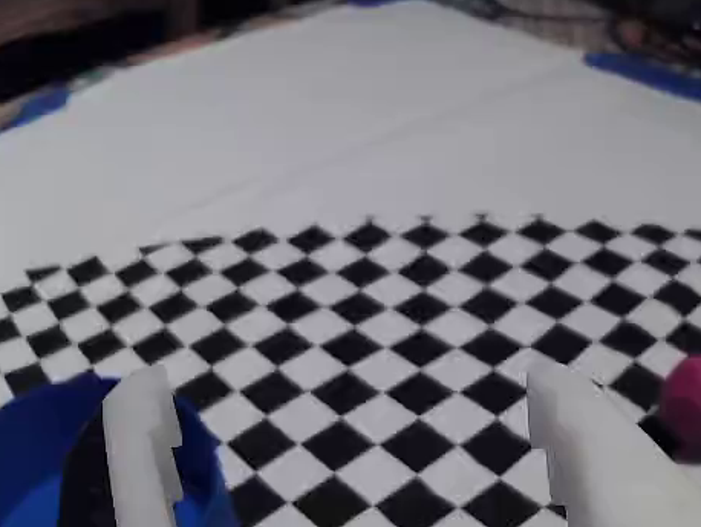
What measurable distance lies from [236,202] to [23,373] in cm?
16.4

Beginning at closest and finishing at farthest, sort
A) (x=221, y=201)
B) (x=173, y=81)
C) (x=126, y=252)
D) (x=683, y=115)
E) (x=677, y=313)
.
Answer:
(x=677, y=313)
(x=126, y=252)
(x=221, y=201)
(x=683, y=115)
(x=173, y=81)

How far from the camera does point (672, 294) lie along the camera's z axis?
35.4 cm

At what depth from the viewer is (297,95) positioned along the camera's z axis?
0.579 metres

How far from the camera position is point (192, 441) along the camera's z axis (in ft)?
0.873

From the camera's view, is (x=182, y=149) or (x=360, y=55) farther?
(x=360, y=55)

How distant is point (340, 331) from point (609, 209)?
0.539 feet

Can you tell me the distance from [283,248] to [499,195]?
11.8 centimetres

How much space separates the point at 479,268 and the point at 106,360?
0.575 ft

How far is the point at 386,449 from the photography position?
0.956 ft

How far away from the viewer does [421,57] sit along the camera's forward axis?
24.85 inches

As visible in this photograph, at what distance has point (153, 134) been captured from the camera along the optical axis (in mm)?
542

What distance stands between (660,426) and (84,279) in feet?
0.907

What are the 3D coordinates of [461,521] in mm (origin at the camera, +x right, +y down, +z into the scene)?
(35, 84, 262)

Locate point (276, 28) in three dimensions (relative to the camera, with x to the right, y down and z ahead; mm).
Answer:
(-69, -207, 718)

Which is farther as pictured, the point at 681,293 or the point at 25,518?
the point at 681,293

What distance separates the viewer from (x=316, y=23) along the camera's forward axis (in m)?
0.726

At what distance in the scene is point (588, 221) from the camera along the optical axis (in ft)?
1.350

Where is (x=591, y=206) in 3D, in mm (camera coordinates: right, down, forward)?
(125, -30, 424)

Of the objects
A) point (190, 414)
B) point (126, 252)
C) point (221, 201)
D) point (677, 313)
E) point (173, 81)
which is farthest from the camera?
point (173, 81)

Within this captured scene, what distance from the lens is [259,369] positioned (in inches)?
13.17

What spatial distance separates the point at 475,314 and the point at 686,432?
0.114 m

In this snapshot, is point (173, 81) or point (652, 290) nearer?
point (652, 290)
